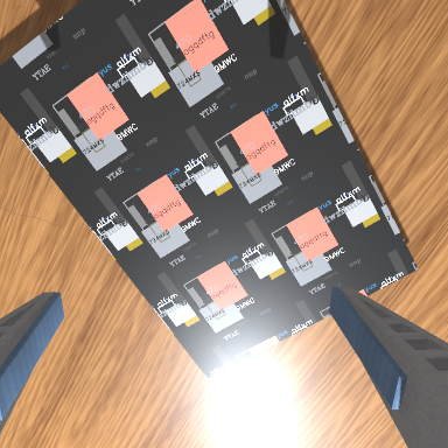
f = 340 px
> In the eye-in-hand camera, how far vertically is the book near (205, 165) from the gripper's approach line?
3.2 cm up.
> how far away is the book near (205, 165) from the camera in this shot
17.0 cm.
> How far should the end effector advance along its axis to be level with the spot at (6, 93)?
7.8 cm.
